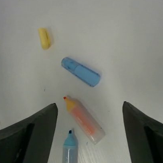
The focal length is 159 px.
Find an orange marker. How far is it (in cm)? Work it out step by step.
Location: (84, 120)
Endpoints: (66, 96), (100, 139)
Span in the image = sqrt((100 - 66)**2 + (139 - 96)**2) = 55 px
True span ~ 10.1 cm
Depth = focal length * true span / span in the image = 159 * 10.1 / 55 = 29.2 cm
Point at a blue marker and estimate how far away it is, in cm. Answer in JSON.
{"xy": [68, 156], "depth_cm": 27.6}
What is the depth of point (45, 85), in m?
0.32
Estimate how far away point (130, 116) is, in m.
0.12
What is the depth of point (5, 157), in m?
0.06
